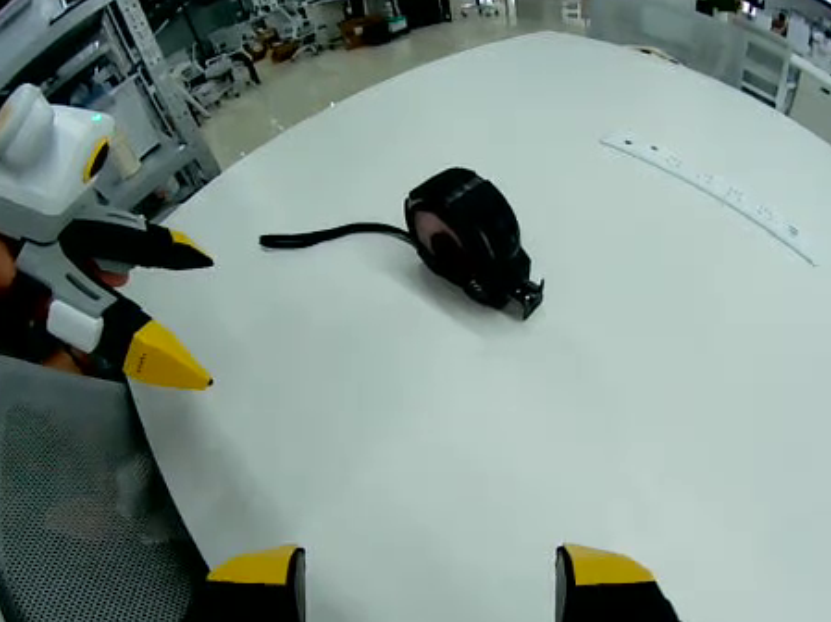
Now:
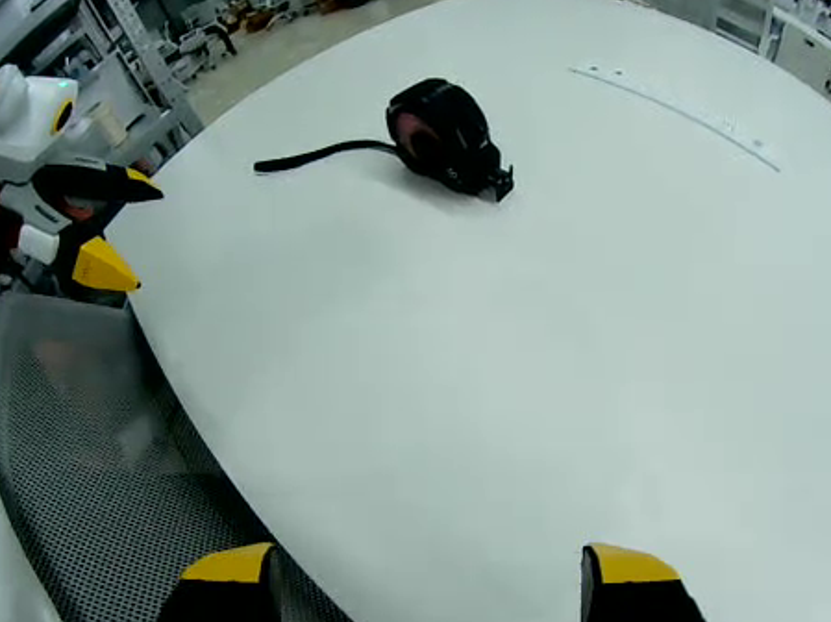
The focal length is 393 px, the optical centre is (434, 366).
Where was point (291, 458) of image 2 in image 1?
hidden
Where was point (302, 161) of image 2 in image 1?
[313, 241]
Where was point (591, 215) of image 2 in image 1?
[622, 336]
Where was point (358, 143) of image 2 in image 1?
[372, 226]
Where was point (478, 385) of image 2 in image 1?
[490, 536]
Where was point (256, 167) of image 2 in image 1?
[263, 241]
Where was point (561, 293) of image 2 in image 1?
[585, 434]
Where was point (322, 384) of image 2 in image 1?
[328, 516]
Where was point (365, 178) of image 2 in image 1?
[379, 271]
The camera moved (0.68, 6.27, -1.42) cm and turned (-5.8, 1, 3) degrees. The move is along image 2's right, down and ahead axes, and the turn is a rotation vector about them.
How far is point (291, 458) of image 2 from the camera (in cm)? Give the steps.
In image 1: hidden, so can't triangulate
Estimated depth ≈ 23.3 cm
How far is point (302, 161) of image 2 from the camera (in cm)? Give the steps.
In image 1: (313, 241)
Lens distortion: too large to triangulate
Estimated depth ≈ 35.8 cm
